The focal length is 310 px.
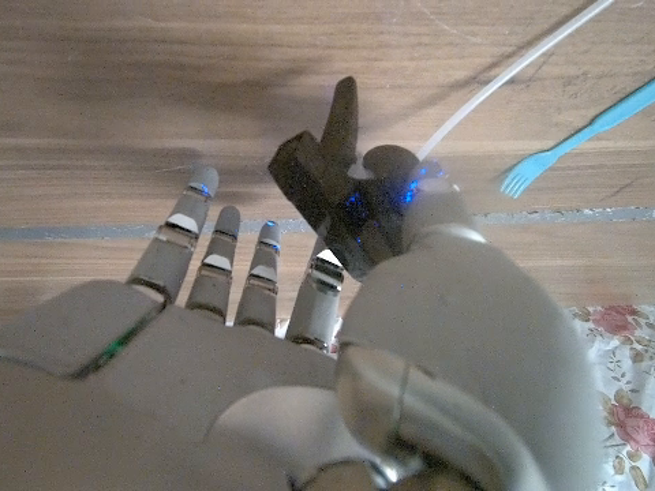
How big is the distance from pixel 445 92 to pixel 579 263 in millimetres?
338

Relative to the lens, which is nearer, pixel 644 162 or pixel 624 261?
pixel 644 162

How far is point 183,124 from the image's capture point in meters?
0.161

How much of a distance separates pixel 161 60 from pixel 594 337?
67.6cm

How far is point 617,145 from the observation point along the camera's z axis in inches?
8.83

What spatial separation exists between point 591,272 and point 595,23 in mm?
366

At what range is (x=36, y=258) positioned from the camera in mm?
248

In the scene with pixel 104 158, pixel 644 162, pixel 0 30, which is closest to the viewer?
pixel 0 30

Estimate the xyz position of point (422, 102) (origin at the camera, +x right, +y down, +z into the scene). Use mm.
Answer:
(49, -70, 173)

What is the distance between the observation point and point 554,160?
22.4 centimetres

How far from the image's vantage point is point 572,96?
0.606 ft

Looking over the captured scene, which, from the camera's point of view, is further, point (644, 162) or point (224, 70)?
point (644, 162)

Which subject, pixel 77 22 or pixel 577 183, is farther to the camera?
pixel 577 183

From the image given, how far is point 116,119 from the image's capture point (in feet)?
0.498

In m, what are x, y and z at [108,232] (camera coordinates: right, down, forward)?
(-0.180, -0.010, 0.231)

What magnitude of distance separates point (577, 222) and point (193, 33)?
0.345m

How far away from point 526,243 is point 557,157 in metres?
0.132

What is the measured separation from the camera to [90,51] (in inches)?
4.87

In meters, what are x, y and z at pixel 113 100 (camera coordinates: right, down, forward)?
(-0.107, -0.067, 0.143)

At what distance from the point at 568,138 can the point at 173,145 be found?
24.2 cm

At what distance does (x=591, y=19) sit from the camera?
0.151 m

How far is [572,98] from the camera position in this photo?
186mm

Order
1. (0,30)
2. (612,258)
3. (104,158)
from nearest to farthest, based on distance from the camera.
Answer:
1. (0,30)
2. (104,158)
3. (612,258)
